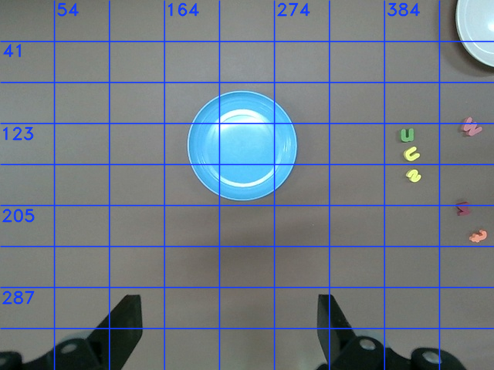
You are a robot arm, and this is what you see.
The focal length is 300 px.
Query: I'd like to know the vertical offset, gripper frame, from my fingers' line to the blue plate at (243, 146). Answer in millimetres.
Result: 106 millimeters up in the tool frame.
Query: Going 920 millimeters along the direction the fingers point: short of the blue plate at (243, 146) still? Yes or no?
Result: No
